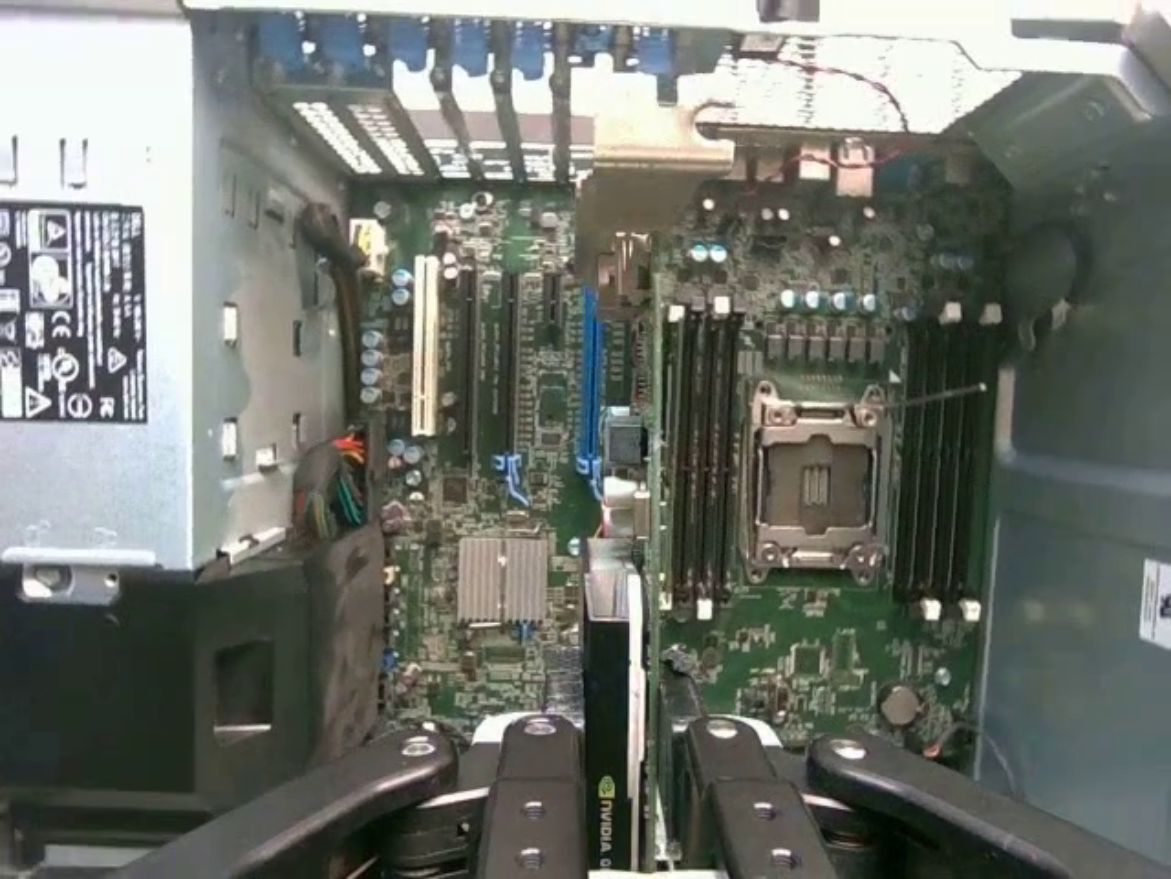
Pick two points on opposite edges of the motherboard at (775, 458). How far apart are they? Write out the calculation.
Real size ≈ 30.6 cm
Opposite edges: (387, 473), (989, 450)
Size in pixels = √((989 − 387)² + (473 − 450)²) = 602 px
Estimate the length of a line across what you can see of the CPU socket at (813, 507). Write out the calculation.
Real size ≈ 8.4 cm
Opposite edges: (811, 568), (818, 401)
Size in pixels = √((818 − 811)² + (568 − 401)²) = 167 px
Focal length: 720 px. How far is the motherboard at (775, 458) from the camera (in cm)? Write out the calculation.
Depth = focal length × real size / size in pixels = 720 × 30.6 / 602 = 36.6 cm
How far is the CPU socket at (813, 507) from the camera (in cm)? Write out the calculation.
Depth = focal length × real size / size in pixels = 720 × 8.4 / 167 = 36.2 cm
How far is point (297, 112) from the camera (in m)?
0.265
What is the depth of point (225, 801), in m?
0.230
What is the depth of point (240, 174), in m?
0.242
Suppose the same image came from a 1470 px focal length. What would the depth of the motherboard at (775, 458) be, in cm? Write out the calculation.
Depth = focal length × real size / size in pixels = 1470 × 30.6 / 602 = 74.7 cm
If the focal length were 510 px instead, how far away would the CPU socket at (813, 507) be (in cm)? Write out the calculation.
Depth = focal length × real size / size in pixels = 510 × 8.4 / 167 = 25.7 cm
